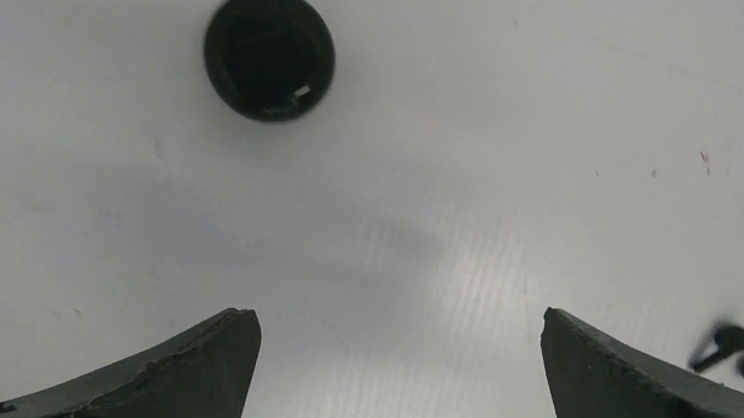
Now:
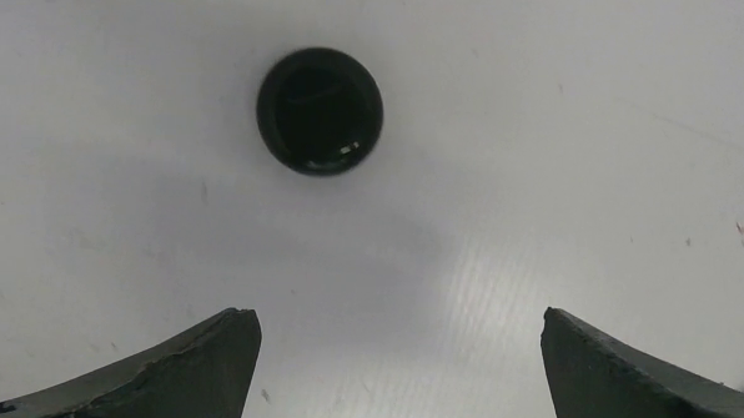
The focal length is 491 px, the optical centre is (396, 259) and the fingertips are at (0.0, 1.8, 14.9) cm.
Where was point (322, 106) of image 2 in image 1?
[272, 48]
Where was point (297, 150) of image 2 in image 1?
[250, 93]
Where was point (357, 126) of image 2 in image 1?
[310, 71]
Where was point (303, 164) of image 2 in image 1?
[258, 110]
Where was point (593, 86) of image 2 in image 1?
[548, 19]
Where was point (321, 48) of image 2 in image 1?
out of view
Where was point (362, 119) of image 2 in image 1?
[314, 64]
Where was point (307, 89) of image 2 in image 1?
[255, 30]
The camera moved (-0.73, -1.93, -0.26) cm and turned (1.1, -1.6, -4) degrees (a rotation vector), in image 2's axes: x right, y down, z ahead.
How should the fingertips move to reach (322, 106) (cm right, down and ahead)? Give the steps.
In image 1: (272, 48)
Lens distortion: small
With the camera's turn undone = (272, 48) rotated by (-1.1, 1.6, 4) degrees = (302, 53)
Disparity in y = 53 - 106 = -53 px
Pixels from centre = 53 - 259 = -206 px
Depth = (focal length · move down - pixels from centre · move ahead) / disparity = (491 · (-1.93) - (-206) · (-0.26)) / (-53) = (-947.63 - 53.56) / (-53) = -1001.19 / (-53) = 18.9 cm
Right of the camera = (x - centre x) · depth / focal length = (322 - 396) · 18.9 / 491 = -2.8 cm
Down from the camera = (y - centre y) · depth / focal length = (106 - 259) · 18.9 / 491 = -5.9 cm
From the fingertips = (right, down, depth) - fingertips = (-2.8, -5.9, 18.9) - (0.0, 1.8, 14.9) = (-2.8, -7.7, 4.0) cm
Between the fingers? no
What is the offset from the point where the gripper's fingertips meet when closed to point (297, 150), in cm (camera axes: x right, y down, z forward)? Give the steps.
In image 1: (250, 93)
Lens distortion: small
With the camera's turn undone = (250, 93) rotated by (-1.1, 1.6, 4) degrees = (277, 95)
Disparity in y = 95 - 150 = -55 px
Pixels from centre = 95 - 259 = -164 px
Depth = (focal length · move down - pixels from centre · move ahead) / disparity = (491 · (-1.93) - (-164) · (-0.26)) / (-55) = (-947.63 - 42.64) / (-55) = -990.27 / (-55) = 18.0 cm
Right of the camera = (x - centre x) · depth / focal length = (297 - 396) · 18.0 / 491 = -3.6 cm
Down from the camera = (y - centre y) · depth / focal length = (150 - 259) · 18.0 / 491 = -4.0 cm
From the fingertips = (right, down, depth) - fingertips = (-3.6, -4.0, 18.0) - (0.0, 1.8, 14.9) = (-3.6, -5.8, 3.1) cm
Between the fingers? no
